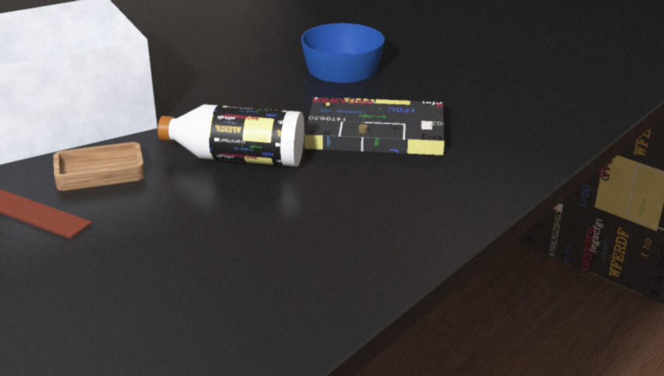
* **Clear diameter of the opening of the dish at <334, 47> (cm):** 12
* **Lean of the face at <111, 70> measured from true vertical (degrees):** 0
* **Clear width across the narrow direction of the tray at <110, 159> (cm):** 5
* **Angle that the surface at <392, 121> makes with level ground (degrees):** 0
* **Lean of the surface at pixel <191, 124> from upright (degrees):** 38
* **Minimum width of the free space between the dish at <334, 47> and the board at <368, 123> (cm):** 8
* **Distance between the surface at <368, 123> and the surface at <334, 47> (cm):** 27
